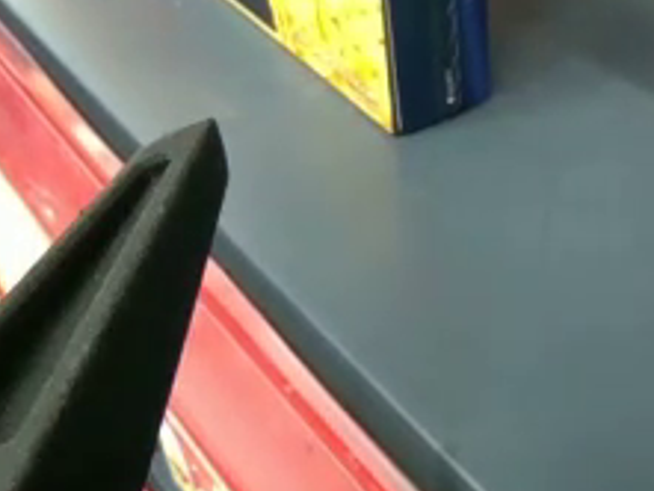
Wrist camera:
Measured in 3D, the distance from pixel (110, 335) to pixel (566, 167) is 8 inches.
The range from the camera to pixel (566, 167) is 11 inches.
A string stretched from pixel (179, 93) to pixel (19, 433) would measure 10 inches.
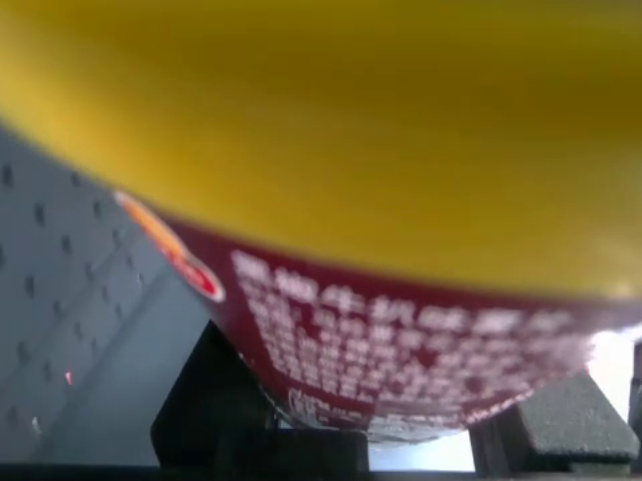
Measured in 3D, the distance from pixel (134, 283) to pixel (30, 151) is 5 inches.
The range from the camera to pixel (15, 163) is 7 inches.
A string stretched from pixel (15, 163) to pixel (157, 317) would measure 6 inches.
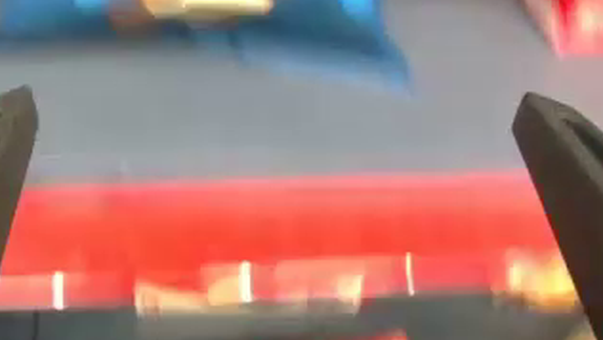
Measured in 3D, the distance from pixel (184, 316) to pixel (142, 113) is 17 inches.
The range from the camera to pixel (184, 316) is 26 inches.
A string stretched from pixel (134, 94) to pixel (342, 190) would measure 4 inches.
